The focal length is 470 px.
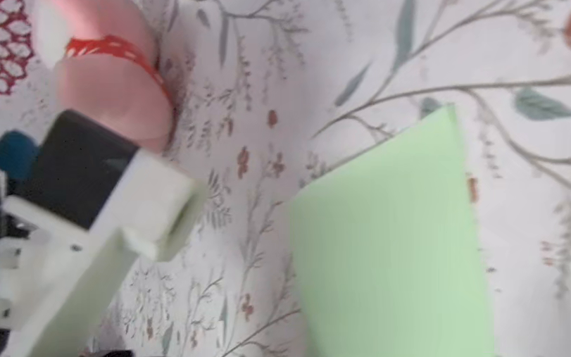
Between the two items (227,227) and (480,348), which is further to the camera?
(227,227)

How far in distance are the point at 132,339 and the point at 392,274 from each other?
0.38 meters

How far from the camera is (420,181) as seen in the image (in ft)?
0.52

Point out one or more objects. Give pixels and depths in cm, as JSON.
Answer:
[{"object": "paper", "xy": [391, 295], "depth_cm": 16.4}]

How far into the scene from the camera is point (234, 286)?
28.8cm

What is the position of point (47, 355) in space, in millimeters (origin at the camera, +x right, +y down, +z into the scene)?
(-74, 55, 173)

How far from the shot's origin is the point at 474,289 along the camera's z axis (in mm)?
131

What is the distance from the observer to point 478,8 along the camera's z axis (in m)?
0.15

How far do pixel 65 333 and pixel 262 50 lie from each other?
0.17 meters

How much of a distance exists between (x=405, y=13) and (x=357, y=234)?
0.262 ft

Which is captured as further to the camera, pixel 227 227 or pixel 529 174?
pixel 227 227

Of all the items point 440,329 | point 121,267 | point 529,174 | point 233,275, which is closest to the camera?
point 529,174

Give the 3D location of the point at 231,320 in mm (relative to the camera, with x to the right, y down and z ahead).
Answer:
(-29, 78, 285)

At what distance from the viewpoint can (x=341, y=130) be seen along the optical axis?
207 mm

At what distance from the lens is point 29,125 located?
26.95 inches

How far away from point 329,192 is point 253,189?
0.08 metres

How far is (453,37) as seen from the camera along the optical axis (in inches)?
6.06

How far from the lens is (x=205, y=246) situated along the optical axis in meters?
0.34
